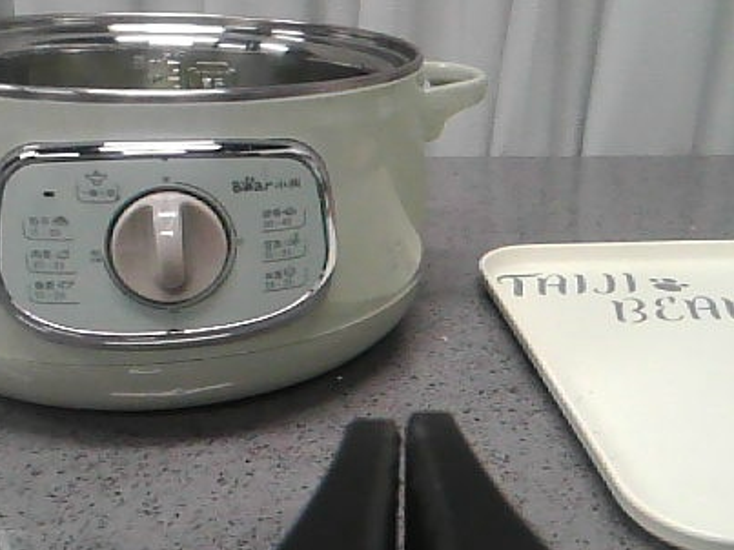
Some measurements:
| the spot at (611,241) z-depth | 58.6 centimeters |
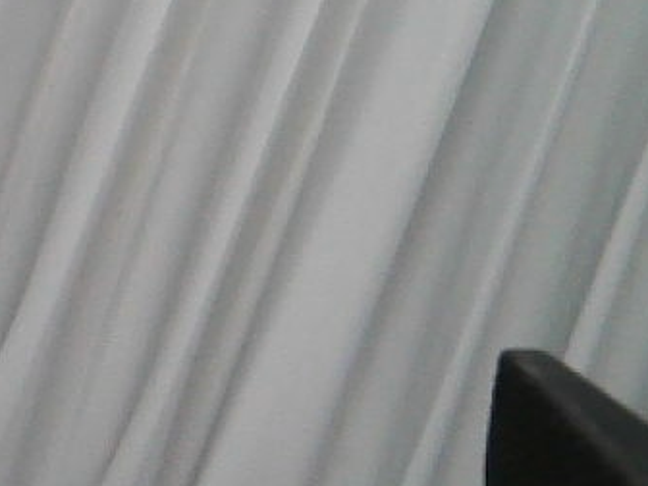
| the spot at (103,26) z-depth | 76.7 centimeters |
